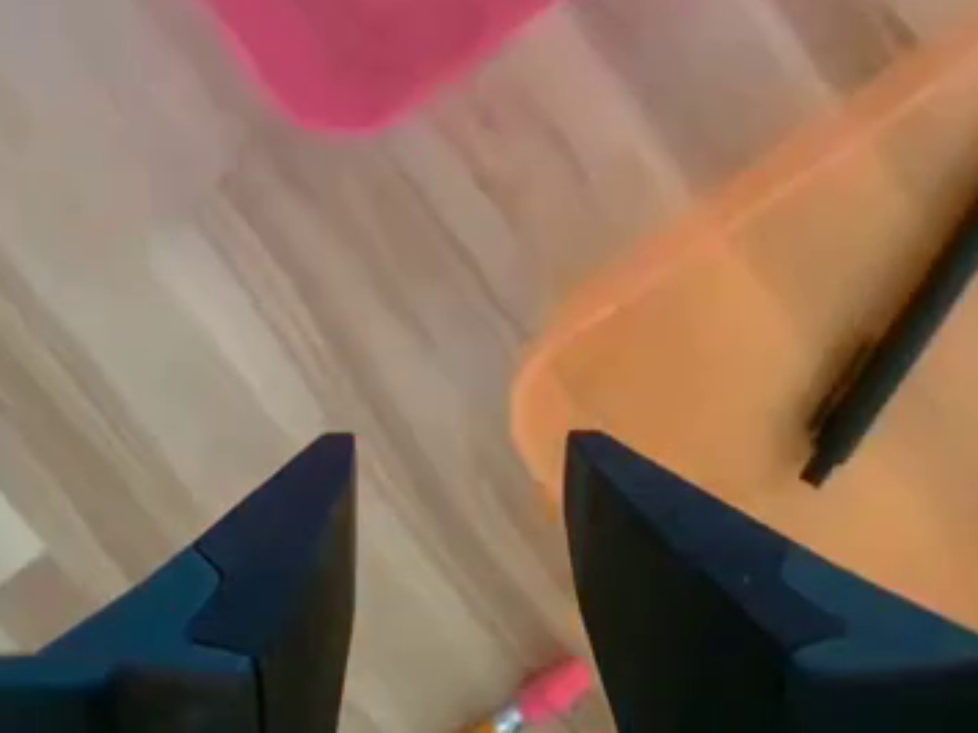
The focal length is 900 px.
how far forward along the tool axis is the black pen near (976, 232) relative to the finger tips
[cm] 13.2
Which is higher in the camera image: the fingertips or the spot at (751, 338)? the spot at (751, 338)
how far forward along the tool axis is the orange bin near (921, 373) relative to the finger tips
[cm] 13.2
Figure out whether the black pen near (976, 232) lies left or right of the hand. right
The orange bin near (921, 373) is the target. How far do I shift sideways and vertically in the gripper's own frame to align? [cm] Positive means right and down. (14.0, 4.7)
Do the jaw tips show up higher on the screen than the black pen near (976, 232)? no
